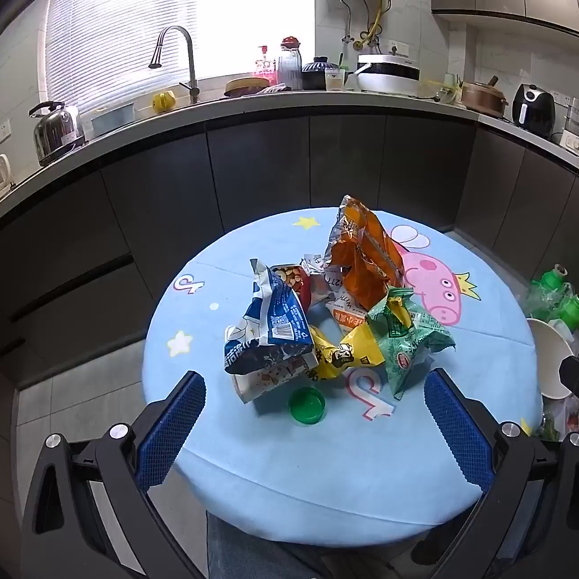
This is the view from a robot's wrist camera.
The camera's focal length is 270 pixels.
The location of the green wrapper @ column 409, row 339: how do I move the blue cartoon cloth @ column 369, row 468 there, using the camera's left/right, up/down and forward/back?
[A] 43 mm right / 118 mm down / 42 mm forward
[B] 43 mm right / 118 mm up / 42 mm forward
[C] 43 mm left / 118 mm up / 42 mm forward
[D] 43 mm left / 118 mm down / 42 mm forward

[B] 43 mm right / 118 mm up / 42 mm forward

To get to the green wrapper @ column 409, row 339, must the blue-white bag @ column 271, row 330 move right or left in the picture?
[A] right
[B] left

[A] right

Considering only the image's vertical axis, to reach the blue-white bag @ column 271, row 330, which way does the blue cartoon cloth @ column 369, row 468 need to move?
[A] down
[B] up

[B] up

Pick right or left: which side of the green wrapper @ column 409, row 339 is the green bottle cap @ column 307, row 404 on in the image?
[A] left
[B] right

[A] left

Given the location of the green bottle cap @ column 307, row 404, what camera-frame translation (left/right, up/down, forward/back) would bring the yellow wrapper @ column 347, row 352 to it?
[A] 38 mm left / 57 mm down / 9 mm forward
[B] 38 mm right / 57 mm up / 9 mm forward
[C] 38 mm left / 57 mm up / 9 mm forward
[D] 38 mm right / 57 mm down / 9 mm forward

[A] 38 mm left / 57 mm down / 9 mm forward

